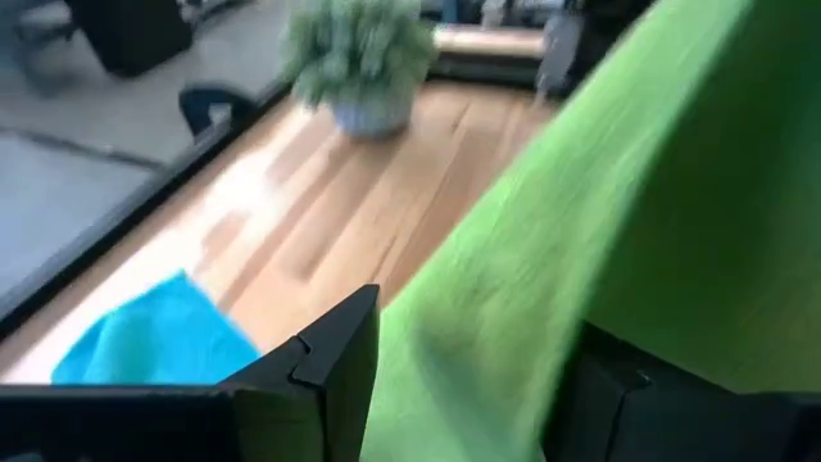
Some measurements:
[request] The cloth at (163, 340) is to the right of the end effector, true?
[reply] No
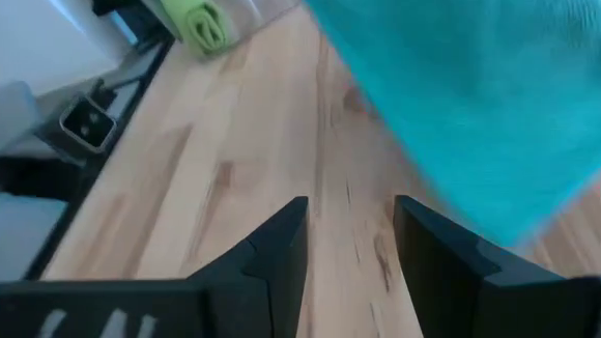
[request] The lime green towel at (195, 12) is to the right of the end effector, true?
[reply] No
